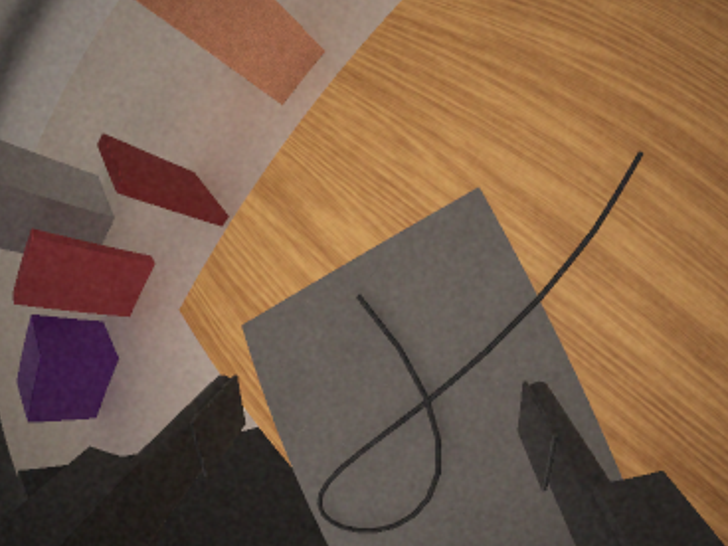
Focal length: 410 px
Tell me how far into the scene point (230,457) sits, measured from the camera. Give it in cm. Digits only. 69.4
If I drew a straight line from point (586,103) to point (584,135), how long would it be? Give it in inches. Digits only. 1.1
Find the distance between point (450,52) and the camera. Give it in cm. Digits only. 31.1
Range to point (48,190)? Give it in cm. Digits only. 161.9
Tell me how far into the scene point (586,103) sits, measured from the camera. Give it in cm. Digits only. 25.3
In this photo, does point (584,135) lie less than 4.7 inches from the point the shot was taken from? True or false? False
